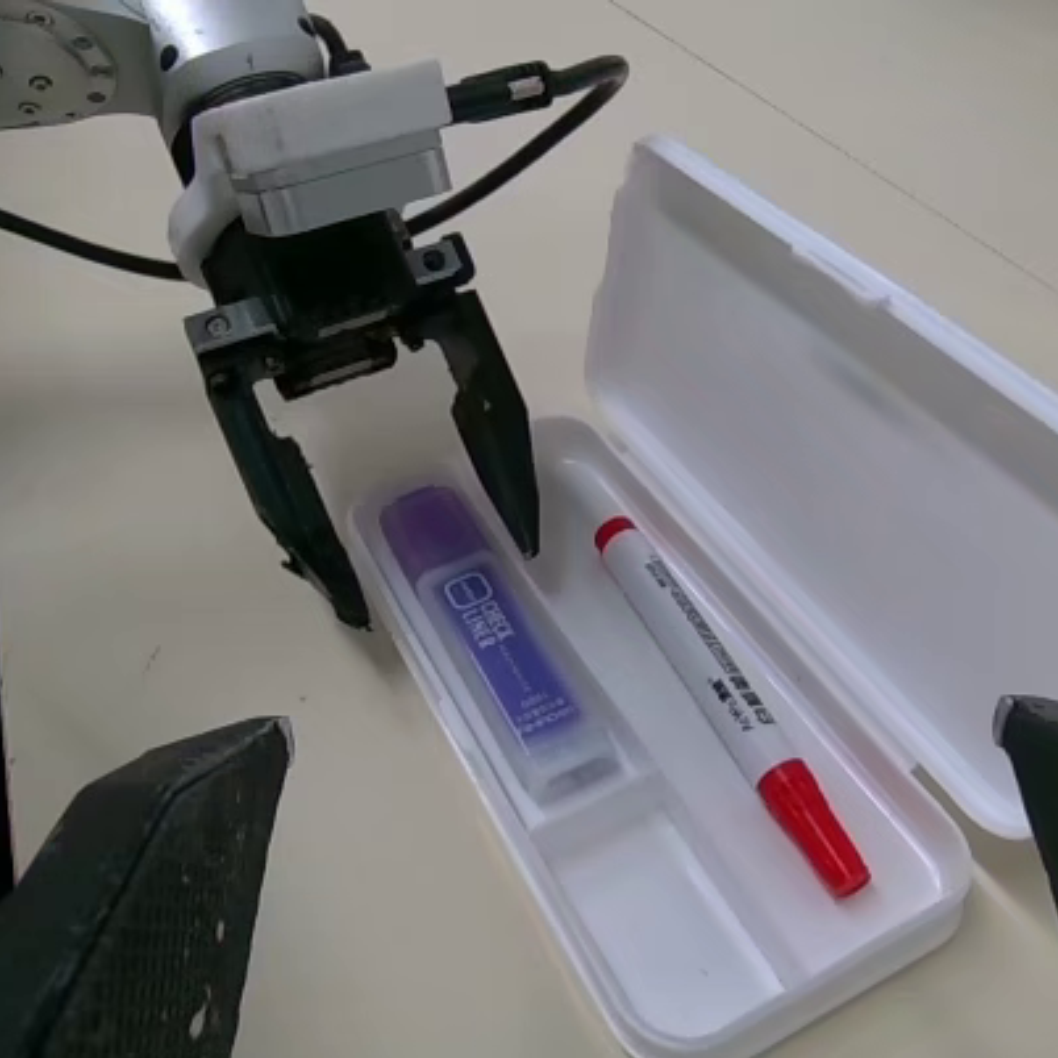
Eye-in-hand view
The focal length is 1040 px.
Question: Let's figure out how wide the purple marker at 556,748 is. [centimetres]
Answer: around 2.4 centimetres

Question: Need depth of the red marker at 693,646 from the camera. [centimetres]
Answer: around 27.4 centimetres

